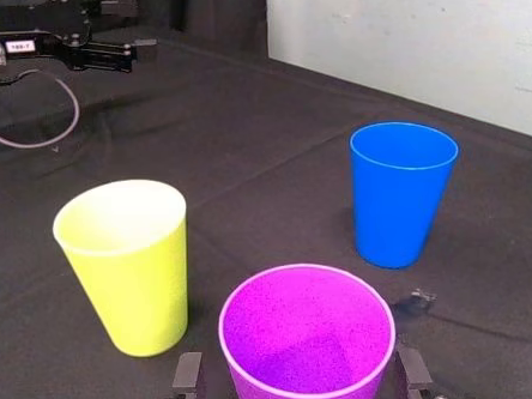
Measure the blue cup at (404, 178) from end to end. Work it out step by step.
Physical span ≈ 9.5 cm
Edge pixels: (404, 122), (404, 266)
Span in the image = 266 − 122 = 144 px
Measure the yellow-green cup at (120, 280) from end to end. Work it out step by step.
Physical span ≈ 9.3 cm
Edge pixels: (118, 181), (122, 351)
Span in the image = √((122 − 118)² + (351 − 181)²) = 170 px
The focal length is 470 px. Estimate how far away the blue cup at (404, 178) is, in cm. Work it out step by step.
Distance = focal length × physical span ÷ span in the image = 470 × 9.5 ÷ 144 = 31.0 cm
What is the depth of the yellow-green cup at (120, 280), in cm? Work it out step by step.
Distance = focal length × physical span ÷ span in the image = 470 × 9.3 ÷ 170 = 25.7 cm
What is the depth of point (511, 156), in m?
0.437
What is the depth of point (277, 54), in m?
1.081
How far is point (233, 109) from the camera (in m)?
0.547
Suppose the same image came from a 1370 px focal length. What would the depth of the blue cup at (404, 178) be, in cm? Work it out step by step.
Distance = focal length × physical span ÷ span in the image = 1370 × 9.5 ÷ 144 = 90.4 cm
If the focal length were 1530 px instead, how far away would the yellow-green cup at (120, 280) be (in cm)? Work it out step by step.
Distance = focal length × physical span ÷ span in the image = 1530 × 9.3 ÷ 170 = 83.7 cm
